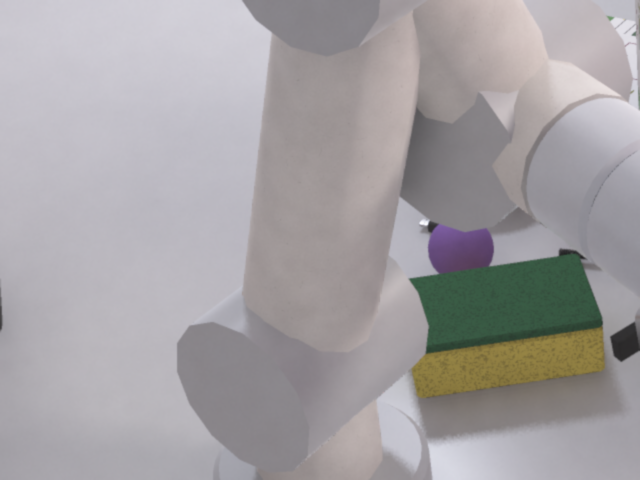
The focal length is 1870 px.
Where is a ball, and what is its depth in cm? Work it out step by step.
Location: (459, 249)
Opposite edges: (428, 249), (493, 249)
Size in the image = 493 - 428 = 65 px
Actual size ≈ 4.2 cm
Distance = focal length × actual size / size in the image = 1870 × 4.2 / 65 = 120.8 cm
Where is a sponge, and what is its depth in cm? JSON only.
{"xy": [508, 326], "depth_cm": 110.4}
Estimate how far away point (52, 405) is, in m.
1.158
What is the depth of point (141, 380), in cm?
116.9
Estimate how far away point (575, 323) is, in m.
1.099
